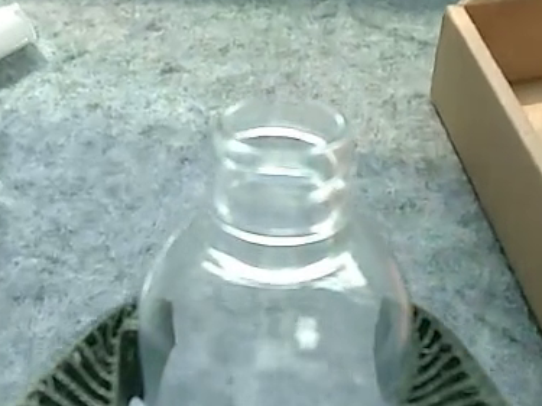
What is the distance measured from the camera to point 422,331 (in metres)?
0.12

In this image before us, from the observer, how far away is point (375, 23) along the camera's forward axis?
0.27m

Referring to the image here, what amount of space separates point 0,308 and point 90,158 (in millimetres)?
62

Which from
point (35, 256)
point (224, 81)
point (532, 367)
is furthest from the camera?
point (224, 81)

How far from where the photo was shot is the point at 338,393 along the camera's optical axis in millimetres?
109

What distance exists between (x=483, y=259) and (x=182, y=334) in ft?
0.42

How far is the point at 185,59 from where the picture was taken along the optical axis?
26.0cm

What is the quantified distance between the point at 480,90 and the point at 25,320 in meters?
0.15

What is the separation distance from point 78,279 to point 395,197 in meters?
0.11

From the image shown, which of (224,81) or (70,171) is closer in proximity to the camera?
(70,171)

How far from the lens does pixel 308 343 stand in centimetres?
10.8

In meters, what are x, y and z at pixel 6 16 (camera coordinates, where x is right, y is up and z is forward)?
(-0.102, 0.072, 0.249)

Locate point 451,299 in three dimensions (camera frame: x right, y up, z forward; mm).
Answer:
(55, -29, 200)

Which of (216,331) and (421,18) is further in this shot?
(421,18)

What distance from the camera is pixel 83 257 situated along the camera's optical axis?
208mm

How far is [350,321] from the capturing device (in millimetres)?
109

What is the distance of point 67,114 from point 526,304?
6.79 inches

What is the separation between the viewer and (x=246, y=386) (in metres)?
0.11

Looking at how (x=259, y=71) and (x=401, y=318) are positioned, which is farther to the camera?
(x=259, y=71)

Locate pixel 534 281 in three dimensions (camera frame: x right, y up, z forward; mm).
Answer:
(75, -22, 191)

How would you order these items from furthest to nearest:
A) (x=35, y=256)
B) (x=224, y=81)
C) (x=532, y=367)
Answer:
(x=224, y=81) > (x=35, y=256) > (x=532, y=367)

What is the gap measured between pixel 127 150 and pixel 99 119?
0.02 meters

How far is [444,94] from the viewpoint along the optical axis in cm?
23.0
